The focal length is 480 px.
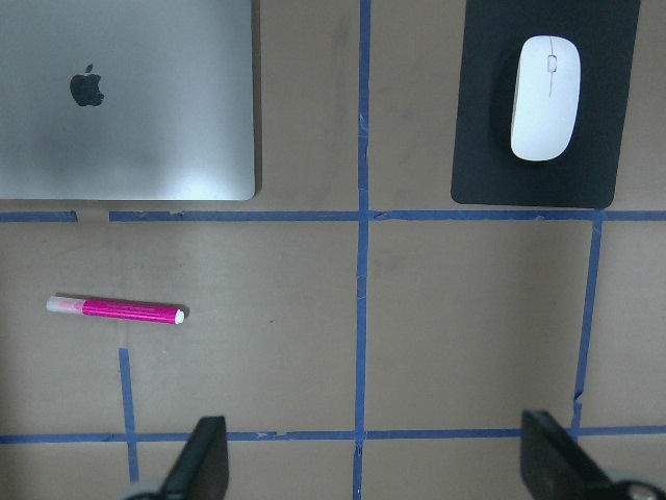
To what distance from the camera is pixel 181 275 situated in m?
0.492

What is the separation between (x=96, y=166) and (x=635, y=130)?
0.526m

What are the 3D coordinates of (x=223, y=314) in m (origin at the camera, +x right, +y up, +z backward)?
(-0.116, -0.066, -0.501)

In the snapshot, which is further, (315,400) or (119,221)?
(315,400)

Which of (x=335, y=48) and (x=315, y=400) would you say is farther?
(x=315, y=400)

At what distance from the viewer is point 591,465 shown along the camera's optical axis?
11.3cm

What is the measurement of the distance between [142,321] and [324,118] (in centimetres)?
27.8

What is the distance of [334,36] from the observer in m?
0.453

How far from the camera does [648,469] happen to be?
1.794 ft

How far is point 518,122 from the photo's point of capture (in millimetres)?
452

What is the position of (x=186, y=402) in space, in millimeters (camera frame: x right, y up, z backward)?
(-159, -163, -518)

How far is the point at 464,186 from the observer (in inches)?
18.98

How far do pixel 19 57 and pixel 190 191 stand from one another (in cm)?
19.5

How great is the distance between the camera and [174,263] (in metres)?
0.490

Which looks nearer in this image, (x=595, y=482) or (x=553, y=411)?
(x=595, y=482)

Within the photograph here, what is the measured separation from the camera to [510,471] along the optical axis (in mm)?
542

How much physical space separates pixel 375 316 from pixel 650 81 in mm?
355

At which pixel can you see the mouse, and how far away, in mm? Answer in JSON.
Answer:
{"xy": [544, 96], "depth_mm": 446}
